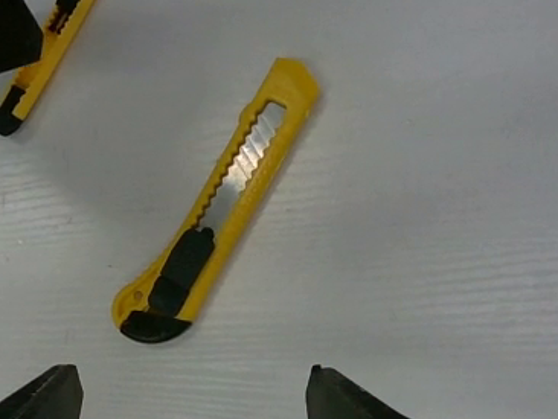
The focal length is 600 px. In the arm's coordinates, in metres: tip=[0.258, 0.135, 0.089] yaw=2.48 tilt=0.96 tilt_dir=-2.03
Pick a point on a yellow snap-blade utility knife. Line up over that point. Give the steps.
Yellow snap-blade utility knife: at (156, 307)
Where the gripper would land: (258, 366)
Offset right in the image ≈ -0.038 m
Offset up in the image ≈ 0.023 m
Image right, in the arm's axes = (cos(yaw), sin(yaw)) = (cos(2.48), sin(2.48)) = (-0.789, 0.614)
Image up, in the arm's axes = (-sin(yaw), cos(yaw)) = (-0.614, -0.789)
Move = offset right · image right + offset up · image up = -0.038 · (-0.789, 0.614) + 0.023 · (-0.614, -0.789) = (0.016, -0.041) m
Target = tip + move = (0.258, 0.135) + (0.016, -0.041) = (0.274, 0.094) m
Distance to move = √(0.016² + (-0.041)²) = 0.044 m
Lined up already (within 0.02 m)? 0.044 ≥ 0.02, so no
